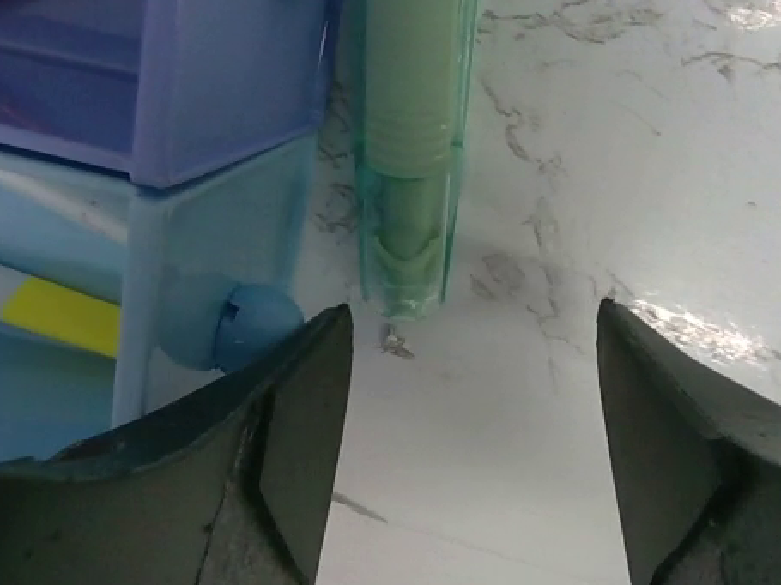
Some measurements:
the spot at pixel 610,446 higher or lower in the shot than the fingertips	lower
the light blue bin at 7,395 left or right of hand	left
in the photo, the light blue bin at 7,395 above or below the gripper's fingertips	below
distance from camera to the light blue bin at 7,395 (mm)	152
